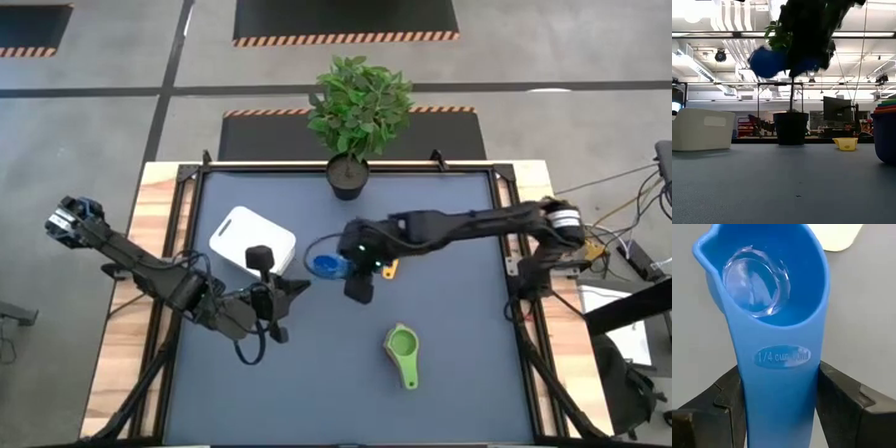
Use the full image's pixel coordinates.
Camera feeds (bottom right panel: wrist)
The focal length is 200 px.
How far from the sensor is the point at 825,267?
9.6 cm

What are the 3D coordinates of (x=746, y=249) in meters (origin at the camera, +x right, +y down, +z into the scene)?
(-0.019, -0.043, 0.101)

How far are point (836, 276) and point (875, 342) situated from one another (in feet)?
0.31

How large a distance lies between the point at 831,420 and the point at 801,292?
2.39 inches

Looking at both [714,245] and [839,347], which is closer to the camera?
[714,245]

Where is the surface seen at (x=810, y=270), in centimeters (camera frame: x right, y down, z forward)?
(1.3, -3.2, 10.1)

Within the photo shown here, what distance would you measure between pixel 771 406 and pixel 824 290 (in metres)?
0.06

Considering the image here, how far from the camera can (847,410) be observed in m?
0.07

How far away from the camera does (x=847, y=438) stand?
0.07 meters

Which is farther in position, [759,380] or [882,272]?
[882,272]

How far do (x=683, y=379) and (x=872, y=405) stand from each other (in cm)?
25.0

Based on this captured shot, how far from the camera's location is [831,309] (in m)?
0.26

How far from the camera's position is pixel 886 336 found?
246 millimetres

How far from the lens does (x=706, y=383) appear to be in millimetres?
252

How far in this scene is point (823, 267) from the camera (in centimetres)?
9.6

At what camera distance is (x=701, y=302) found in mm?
273

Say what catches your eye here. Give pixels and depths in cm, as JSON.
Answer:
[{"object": "bowl", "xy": [758, 277], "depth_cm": 10.8}]

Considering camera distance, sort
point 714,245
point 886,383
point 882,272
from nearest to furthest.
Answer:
point 714,245 → point 886,383 → point 882,272
